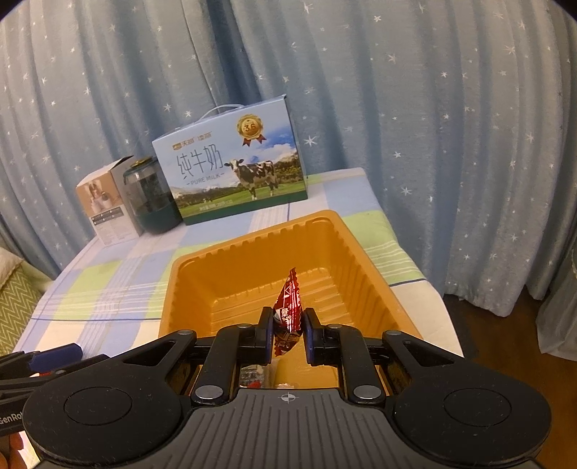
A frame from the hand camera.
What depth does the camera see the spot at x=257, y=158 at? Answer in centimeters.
49.0 centimeters.
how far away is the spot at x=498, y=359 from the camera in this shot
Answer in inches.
31.0 inches.
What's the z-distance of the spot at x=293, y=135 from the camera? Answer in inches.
18.2 inches.
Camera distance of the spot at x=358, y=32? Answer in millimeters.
479 millimeters.
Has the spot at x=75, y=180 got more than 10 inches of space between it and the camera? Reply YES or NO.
YES.
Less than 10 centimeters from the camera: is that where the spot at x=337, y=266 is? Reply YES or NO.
NO.
